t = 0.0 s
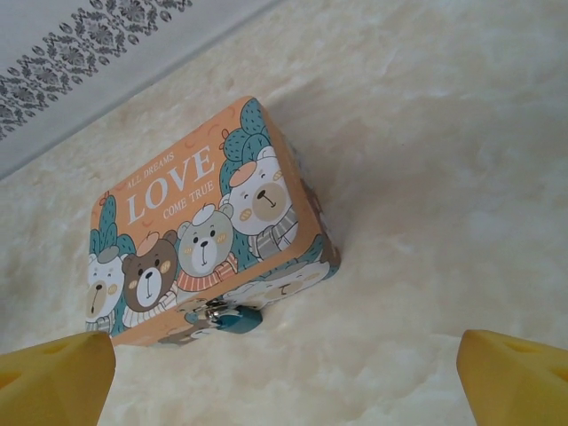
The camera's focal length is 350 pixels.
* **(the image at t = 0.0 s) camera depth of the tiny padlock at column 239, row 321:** 244 millimeters.
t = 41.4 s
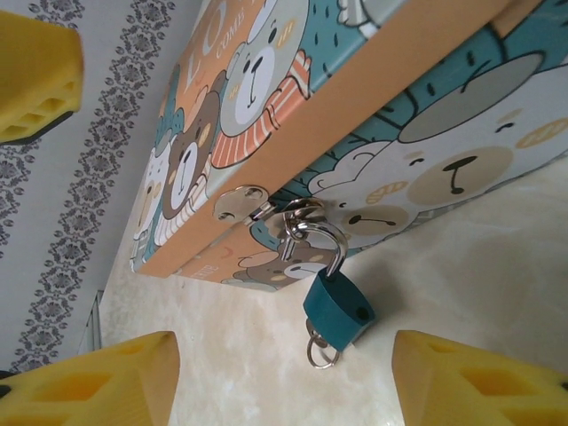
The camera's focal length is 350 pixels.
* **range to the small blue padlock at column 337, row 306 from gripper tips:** 31 millimeters.
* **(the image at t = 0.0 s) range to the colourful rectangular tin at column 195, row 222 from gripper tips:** 150 millimeters.
